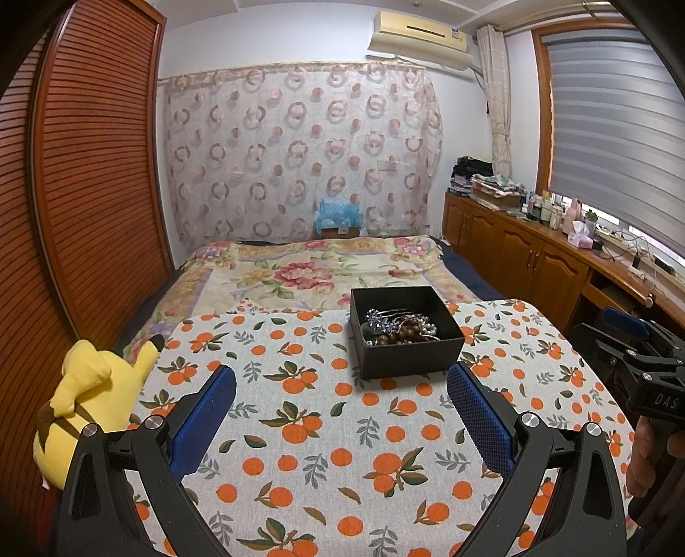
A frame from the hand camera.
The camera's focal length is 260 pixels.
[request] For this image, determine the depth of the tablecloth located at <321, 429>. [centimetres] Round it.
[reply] 25
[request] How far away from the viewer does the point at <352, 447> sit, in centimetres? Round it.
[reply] 23
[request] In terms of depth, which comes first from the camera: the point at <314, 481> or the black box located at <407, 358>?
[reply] point at <314, 481>
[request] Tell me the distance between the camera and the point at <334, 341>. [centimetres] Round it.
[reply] 37
